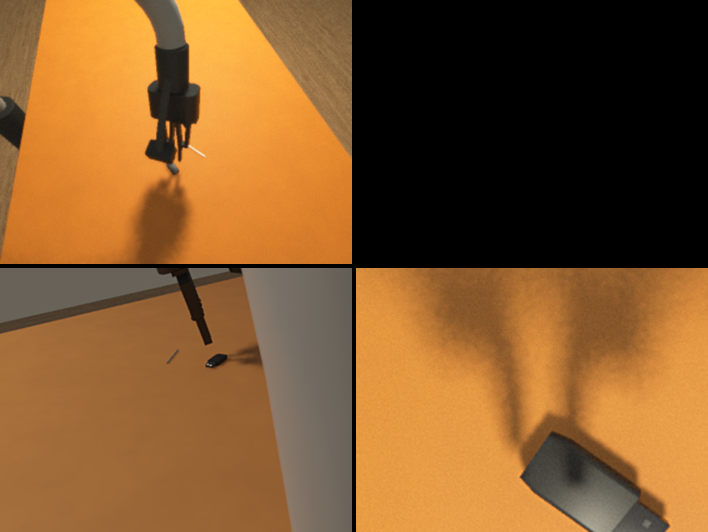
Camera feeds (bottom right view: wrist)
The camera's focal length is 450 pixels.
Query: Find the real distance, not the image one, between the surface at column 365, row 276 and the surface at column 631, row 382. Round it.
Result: Around 3 inches.
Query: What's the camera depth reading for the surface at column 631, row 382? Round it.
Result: Around 5 inches.
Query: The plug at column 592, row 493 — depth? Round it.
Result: Around 5 inches.
